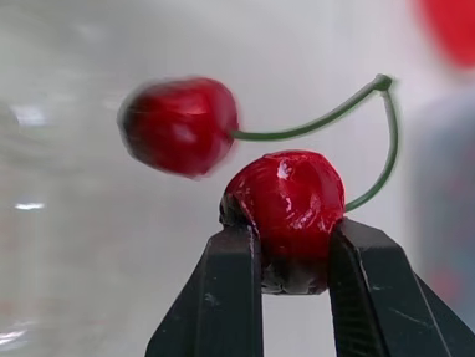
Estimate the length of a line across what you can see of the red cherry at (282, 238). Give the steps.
True size: about 2.9 cm
Edges: (282, 152), (282, 292)
Size in the image = 292 - 152 = 140 px
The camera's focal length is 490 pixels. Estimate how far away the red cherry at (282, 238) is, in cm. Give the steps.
Depth = focal length * true size / size in the image = 490 * 2.9 / 140 = 10.2 cm
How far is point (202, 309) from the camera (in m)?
0.067
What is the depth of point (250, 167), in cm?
10.1
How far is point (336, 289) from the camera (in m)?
0.086
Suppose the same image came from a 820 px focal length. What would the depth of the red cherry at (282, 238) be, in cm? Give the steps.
Depth = focal length * true size / size in the image = 820 * 2.9 / 140 = 17.0 cm
